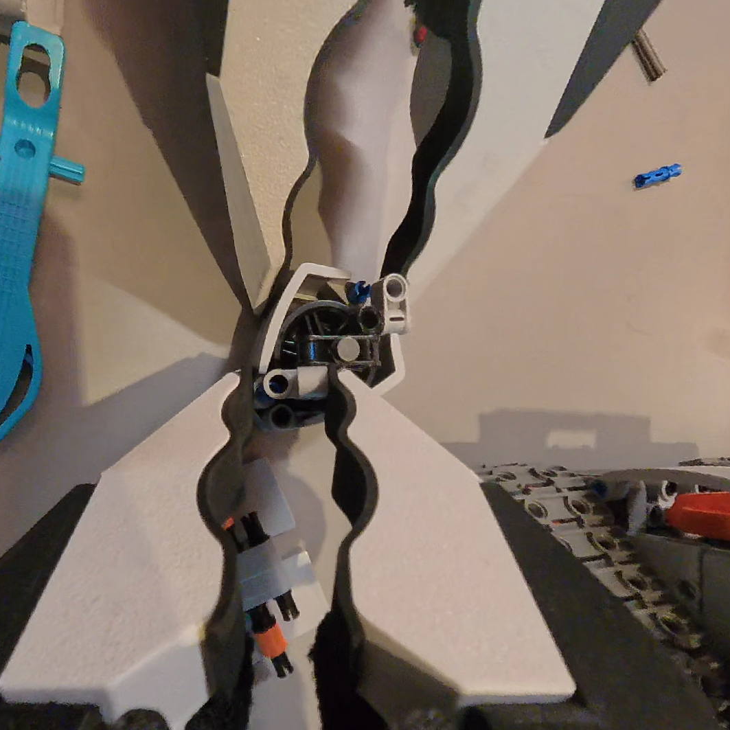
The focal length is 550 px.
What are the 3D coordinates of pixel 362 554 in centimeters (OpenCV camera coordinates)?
(-0.1, 2.8, 7.8)

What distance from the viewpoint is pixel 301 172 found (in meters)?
0.13

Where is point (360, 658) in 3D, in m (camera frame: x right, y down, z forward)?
(-0.001, 0.038, 0.068)

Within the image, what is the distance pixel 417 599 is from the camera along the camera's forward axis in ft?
0.24

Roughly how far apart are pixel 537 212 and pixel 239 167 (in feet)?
0.46

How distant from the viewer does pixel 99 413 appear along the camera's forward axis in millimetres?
141

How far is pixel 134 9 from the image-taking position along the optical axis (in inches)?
6.36

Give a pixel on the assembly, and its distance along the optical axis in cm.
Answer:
(329, 332), 15.3 cm

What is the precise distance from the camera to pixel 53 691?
0.177ft

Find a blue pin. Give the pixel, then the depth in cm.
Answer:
(656, 176), 26.4 cm

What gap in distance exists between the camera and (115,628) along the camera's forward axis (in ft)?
0.20

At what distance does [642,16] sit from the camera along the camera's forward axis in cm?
12.6

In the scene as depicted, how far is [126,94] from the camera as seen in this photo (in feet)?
0.52

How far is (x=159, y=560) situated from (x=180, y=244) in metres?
0.11
